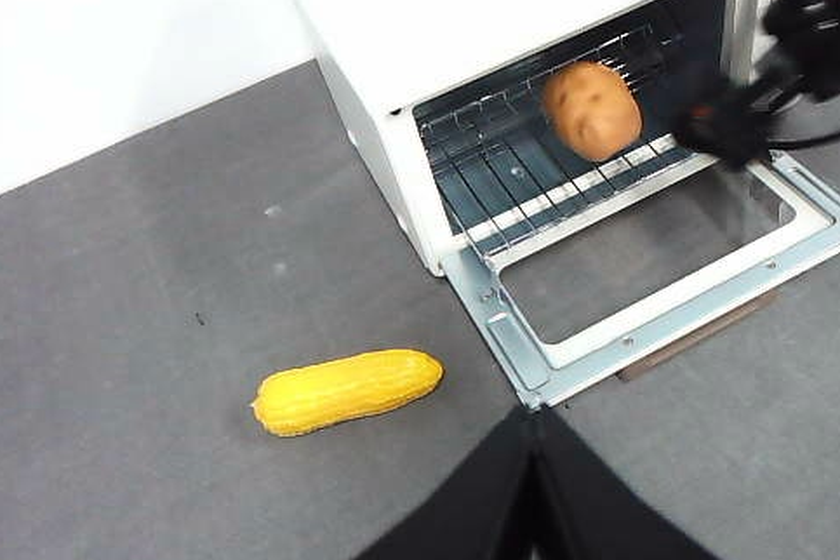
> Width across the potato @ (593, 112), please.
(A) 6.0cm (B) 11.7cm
(A)
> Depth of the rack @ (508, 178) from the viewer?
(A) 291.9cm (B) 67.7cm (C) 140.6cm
(B)
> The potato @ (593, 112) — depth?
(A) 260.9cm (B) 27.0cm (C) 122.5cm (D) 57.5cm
(D)
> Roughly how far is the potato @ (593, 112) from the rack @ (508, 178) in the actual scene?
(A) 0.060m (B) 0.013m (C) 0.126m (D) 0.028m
(C)
